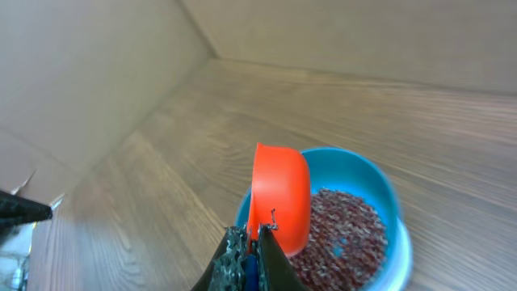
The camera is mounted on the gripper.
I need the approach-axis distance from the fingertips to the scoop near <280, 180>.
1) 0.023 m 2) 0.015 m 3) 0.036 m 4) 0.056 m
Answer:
3
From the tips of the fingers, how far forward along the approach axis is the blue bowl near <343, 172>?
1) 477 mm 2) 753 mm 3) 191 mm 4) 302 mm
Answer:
3
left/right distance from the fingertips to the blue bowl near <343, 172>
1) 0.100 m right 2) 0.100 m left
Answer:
1
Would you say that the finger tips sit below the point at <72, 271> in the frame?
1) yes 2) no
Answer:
2
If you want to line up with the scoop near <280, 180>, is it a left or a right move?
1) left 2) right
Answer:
2
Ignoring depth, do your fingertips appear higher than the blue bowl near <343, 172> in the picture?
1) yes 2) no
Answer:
2
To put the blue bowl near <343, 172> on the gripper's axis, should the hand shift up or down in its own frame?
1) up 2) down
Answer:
2
